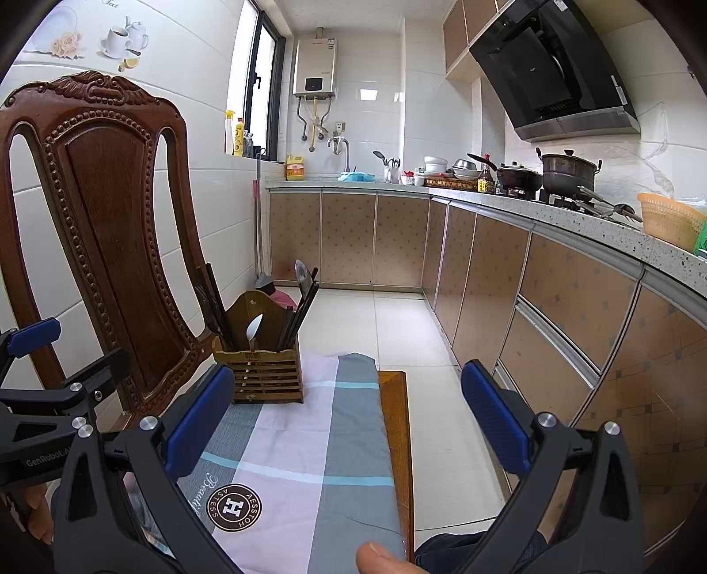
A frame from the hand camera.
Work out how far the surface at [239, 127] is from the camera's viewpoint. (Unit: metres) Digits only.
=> 1.27
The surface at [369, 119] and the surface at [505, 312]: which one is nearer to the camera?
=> surface at [505, 312]
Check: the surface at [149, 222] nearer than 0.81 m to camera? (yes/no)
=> yes
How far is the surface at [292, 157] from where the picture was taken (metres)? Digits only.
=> 2.22
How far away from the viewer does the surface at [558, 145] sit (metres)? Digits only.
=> 1.02
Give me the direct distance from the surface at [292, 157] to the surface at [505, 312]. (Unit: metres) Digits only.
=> 2.16
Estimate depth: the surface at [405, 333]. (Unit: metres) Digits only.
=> 1.55
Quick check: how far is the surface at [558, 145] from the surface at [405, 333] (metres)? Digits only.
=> 1.45
